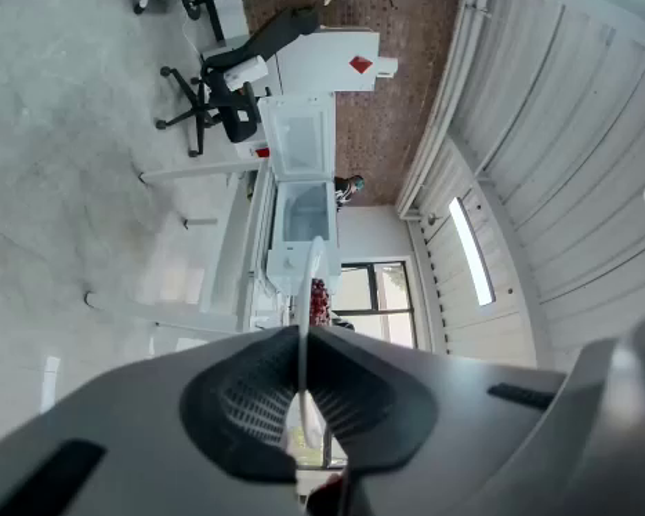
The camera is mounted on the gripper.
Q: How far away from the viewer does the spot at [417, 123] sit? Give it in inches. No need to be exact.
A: Approximately 93 in
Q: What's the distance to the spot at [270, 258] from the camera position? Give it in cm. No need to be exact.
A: Approximately 66 cm
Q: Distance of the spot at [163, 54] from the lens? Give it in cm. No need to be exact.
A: Approximately 70 cm
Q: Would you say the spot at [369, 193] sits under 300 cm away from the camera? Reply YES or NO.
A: NO
